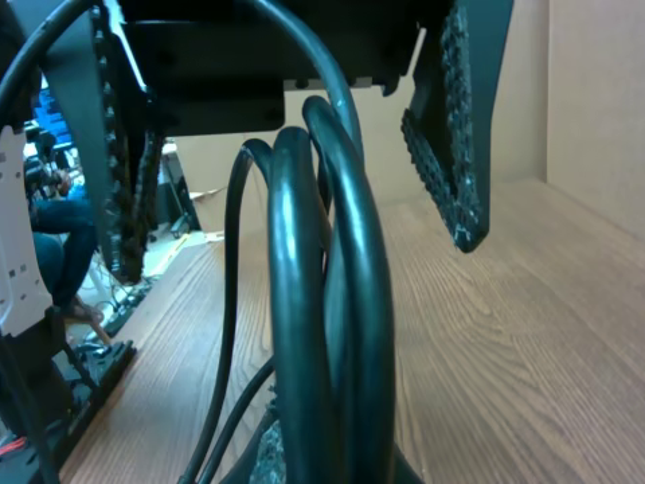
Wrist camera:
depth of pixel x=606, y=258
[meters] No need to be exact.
about 0.58 meters
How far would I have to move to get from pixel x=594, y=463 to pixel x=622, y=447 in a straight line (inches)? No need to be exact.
about 1 inch
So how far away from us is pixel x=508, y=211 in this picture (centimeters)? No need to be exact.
about 80 centimeters
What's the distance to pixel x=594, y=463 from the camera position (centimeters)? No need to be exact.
about 33 centimeters
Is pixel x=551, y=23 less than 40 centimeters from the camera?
no
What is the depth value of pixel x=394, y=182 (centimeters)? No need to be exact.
about 96 centimeters
